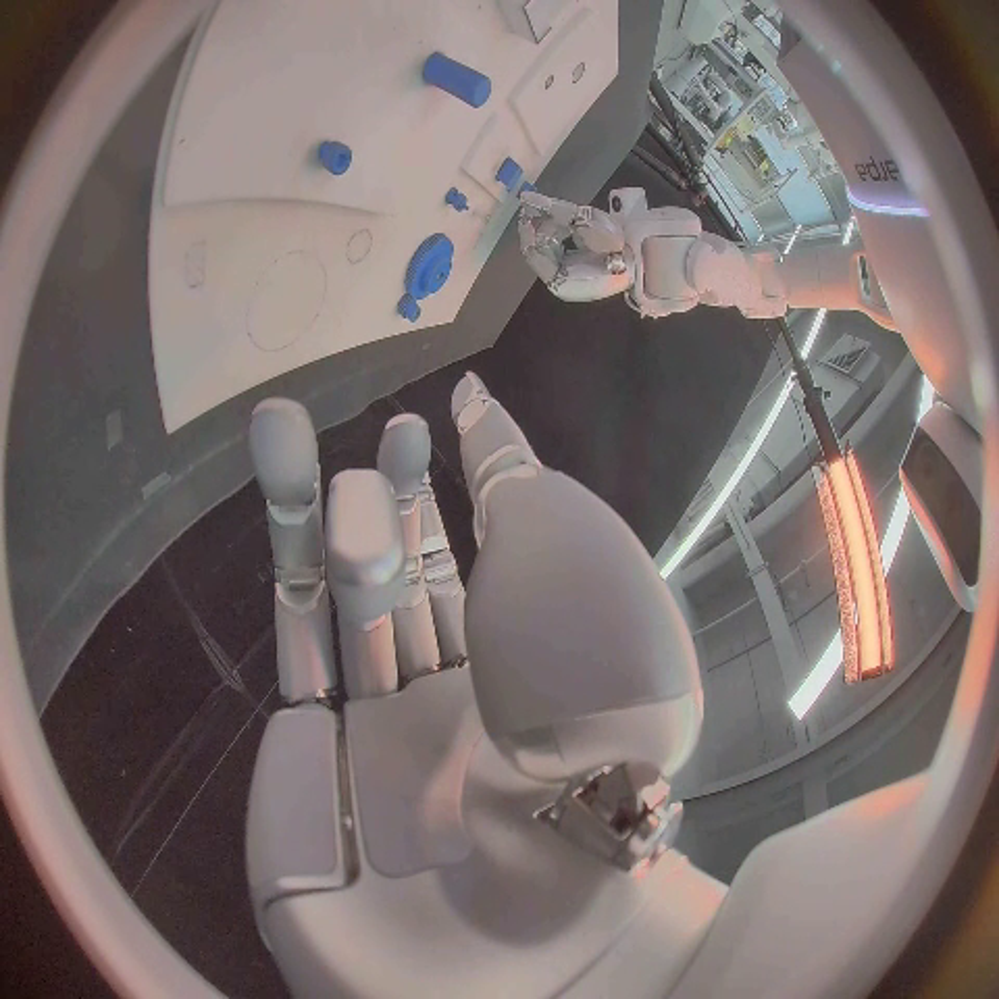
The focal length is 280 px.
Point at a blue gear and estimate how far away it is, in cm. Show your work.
Pixel: (427, 271)
Edges: (414, 298), (445, 236)
Span in pixels = √((445 - 414)² + (298 - 236)²) = 69 px
Actual span ≈ 5.9 cm
Distance from the camera = focal length × actual span / span in pixels = 280 × 5.9 / 69 = 23.9 cm
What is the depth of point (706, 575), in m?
2.037
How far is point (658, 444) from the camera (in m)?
1.069
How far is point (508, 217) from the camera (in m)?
0.311
